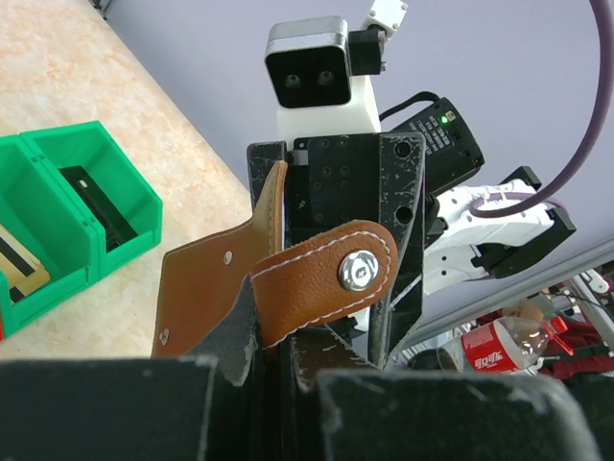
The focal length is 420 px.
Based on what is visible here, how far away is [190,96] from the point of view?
0.890 meters

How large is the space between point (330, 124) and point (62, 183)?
35.6cm

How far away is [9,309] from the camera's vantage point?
1.172ft

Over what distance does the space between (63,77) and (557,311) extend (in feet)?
3.889

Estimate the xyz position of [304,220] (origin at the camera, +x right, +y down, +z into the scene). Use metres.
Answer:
(-0.002, -0.006, 0.238)

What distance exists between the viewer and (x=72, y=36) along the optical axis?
71.2cm

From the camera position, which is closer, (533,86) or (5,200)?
(5,200)

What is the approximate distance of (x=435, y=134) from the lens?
11.25 inches

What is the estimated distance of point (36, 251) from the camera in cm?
45.7

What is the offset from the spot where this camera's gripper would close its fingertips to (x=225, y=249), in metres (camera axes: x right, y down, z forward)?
(-0.018, -0.012, 0.002)

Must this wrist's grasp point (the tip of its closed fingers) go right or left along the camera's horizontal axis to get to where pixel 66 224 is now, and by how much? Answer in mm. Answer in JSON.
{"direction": "left", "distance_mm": 256}

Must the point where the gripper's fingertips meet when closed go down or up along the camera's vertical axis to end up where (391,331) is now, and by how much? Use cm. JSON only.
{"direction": "down", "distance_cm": 3.3}

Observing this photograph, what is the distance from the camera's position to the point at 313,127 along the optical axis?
0.233 meters

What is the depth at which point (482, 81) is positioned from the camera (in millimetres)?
747

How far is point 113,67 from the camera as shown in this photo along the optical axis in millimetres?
757

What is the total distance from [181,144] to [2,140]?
396 mm

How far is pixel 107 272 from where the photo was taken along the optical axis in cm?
48.2

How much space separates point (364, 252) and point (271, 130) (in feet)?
2.676

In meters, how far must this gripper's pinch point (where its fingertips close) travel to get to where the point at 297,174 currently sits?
0.100

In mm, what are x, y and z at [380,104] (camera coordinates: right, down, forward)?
(138, -241, 803)

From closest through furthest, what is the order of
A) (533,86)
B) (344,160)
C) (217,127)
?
(344,160) → (533,86) → (217,127)

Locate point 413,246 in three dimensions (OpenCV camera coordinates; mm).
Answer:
(56, 8, 225)

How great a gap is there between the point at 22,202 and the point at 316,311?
487 millimetres

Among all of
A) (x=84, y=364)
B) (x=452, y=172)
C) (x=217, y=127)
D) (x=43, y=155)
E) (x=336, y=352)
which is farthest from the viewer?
(x=217, y=127)

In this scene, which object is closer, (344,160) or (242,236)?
(242,236)

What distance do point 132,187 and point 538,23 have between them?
68.7cm

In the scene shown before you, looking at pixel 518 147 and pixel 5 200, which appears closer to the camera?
pixel 5 200
